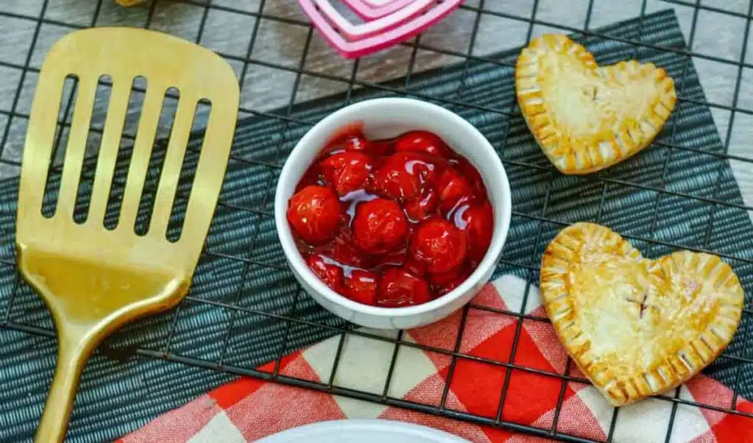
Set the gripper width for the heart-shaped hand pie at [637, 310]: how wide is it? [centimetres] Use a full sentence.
A gripper closing on the heart-shaped hand pie at [637, 310] needs an opening of about 8 cm.

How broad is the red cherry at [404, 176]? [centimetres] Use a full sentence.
A grasp on the red cherry at [404, 176] requires a jaw opening of about 2 cm.

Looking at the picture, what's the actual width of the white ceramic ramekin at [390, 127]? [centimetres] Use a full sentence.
The width across the white ceramic ramekin at [390, 127] works out to 9 cm.

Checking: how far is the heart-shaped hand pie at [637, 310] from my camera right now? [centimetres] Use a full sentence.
The z-distance from the camera to the heart-shaped hand pie at [637, 310] is 54 cm.

